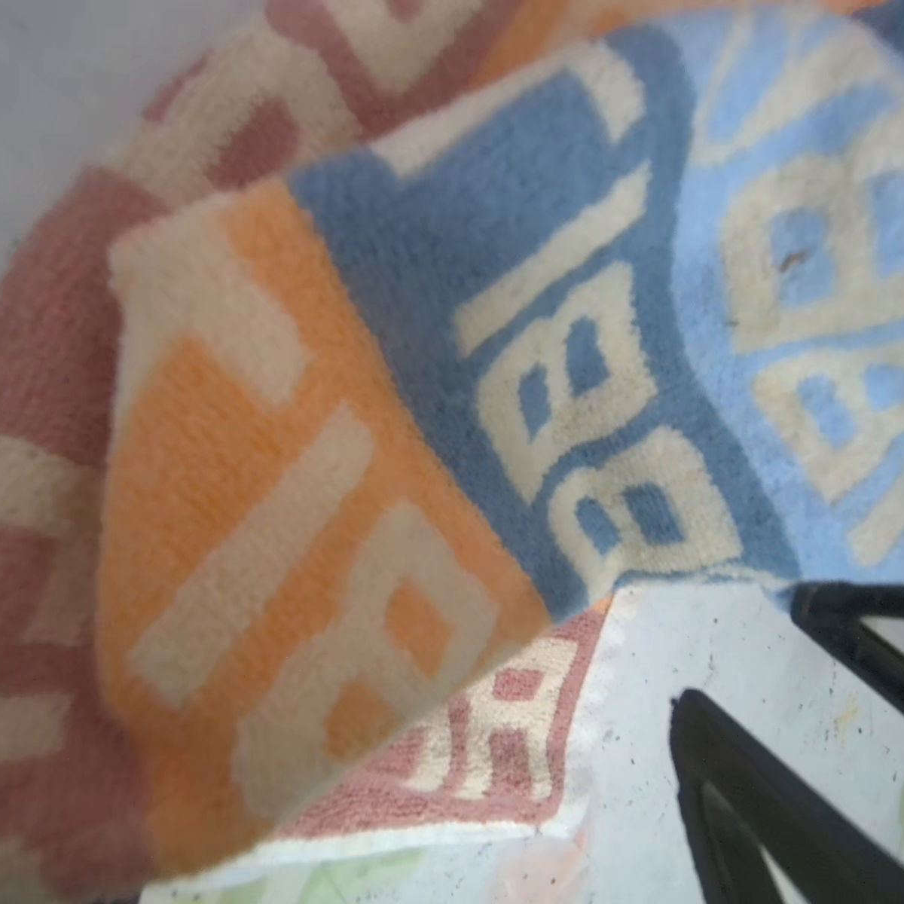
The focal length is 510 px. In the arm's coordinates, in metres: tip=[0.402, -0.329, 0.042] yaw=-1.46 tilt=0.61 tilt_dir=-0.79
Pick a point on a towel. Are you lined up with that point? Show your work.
Towel: at (626, 331)
Going straight down, the gripper lands at: (363, 659)
Offset right in the image ≈ 0.023 m
Offset up in the image ≈ 0.067 m
Image right, in the arm's axes = (cos(yaw), sin(yaw)) = (cos(-1.46), sin(-1.46)) = (0.111, -0.994)
Image up, in the arm's axes = (-sin(yaw), cos(yaw)) = (0.994, 0.111)
Move = offset right × image right + offset up × image up = 0.023 × (0.111, -0.994) + 0.067 × (0.994, 0.111) = (0.069, -0.015) m
Target = tip + move = (0.402, -0.329) + (0.069, -0.015) = (0.471, -0.344) m
Length of the move = √(0.069² + (-0.015)²) = 0.071 m
Lined up (within 0.02 m)? 0.071 ≥ 0.02, so no
